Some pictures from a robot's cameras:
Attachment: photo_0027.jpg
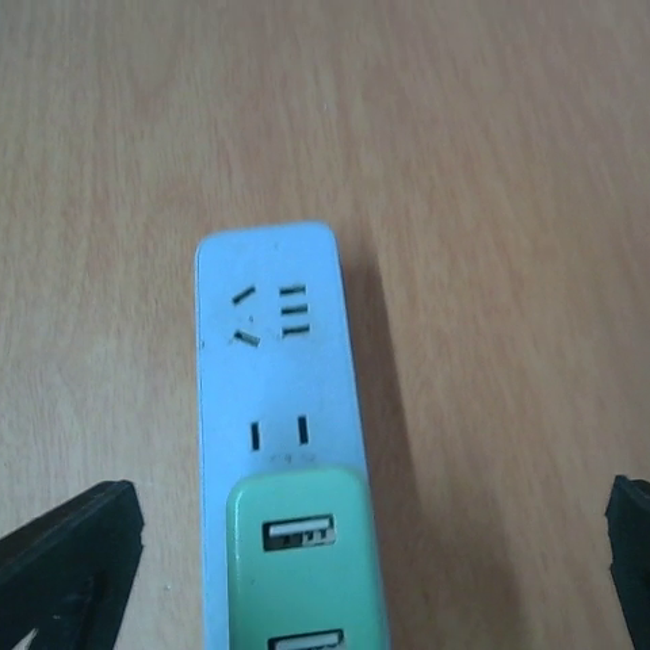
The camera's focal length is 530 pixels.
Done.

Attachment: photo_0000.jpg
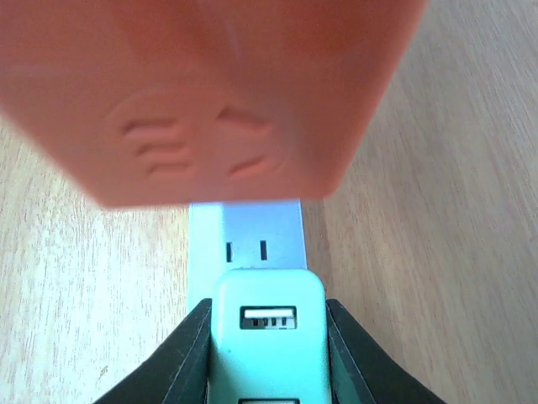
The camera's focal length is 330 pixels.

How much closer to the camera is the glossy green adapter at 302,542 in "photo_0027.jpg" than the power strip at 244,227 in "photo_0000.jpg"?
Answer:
32 millimetres
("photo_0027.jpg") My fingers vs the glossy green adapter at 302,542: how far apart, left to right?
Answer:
12 millimetres to the left
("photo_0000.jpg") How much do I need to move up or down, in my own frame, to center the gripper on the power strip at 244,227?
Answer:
8 millimetres up
